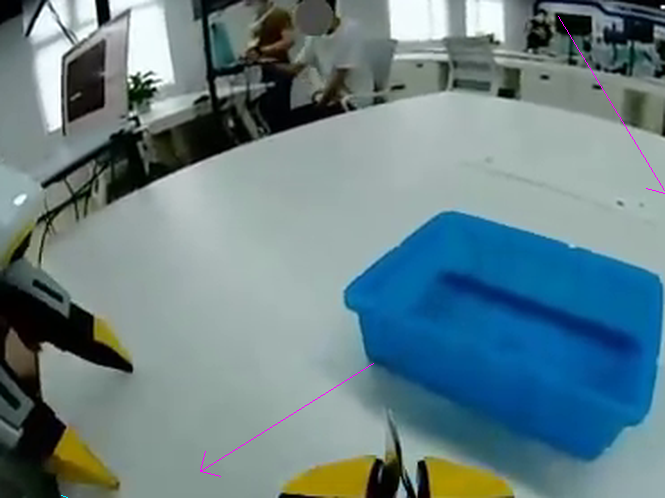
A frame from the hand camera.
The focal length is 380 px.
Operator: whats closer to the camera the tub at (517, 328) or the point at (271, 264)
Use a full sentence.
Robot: Between the point at (271, 264) and the tub at (517, 328), the nearer to the camera turns out to be the tub at (517, 328).
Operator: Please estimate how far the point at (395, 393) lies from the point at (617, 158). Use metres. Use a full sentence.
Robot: A straight line from the point at (395, 393) to the point at (617, 158) would be 0.58 m long.
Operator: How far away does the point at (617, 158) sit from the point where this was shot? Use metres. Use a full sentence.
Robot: Looking through the camera, the point at (617, 158) is about 0.49 m away.
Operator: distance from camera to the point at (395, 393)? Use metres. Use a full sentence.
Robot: In camera coordinates, the point at (395, 393) has a depth of 0.21 m.
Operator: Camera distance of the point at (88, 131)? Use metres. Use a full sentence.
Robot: The picture puts the point at (88, 131) at a depth of 0.67 m.
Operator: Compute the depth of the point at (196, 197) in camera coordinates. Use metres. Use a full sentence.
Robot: From the lens, the point at (196, 197) is about 0.54 m away.
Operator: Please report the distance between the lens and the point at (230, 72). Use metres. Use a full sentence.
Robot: From where the picture was taken, the point at (230, 72) is about 1.67 m away.
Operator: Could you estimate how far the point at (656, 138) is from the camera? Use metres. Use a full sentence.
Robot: The distance from the camera to the point at (656, 138) is 0.60 m.
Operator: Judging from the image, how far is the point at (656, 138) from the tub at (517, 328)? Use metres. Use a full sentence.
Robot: Measured in 3D, the distance from the point at (656, 138) to the tub at (517, 328) is 0.78 m.
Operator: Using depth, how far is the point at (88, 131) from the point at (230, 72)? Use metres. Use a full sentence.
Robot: Between the point at (88, 131) and the point at (230, 72), the distance is 1.17 m.
